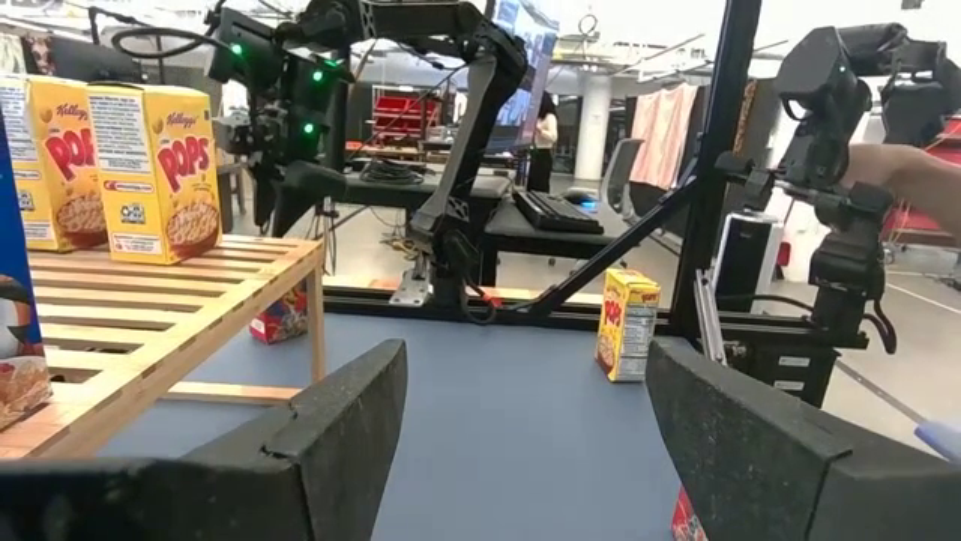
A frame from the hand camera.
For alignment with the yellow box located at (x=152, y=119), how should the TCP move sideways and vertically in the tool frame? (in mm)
left by 233 / up by 43

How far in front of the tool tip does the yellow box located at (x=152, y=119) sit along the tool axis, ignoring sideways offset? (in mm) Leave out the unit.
240

